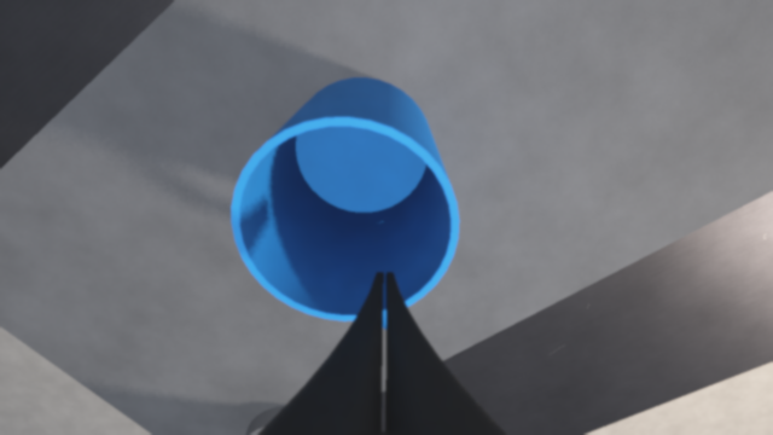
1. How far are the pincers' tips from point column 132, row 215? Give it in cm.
Looks like 20.0 centimetres.
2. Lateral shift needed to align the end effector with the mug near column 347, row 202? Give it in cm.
Maybe 2.5 centimetres left.
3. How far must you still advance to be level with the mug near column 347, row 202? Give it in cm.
10.2 centimetres more.
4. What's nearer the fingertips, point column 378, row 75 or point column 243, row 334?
Point column 378, row 75 — that one's closer.
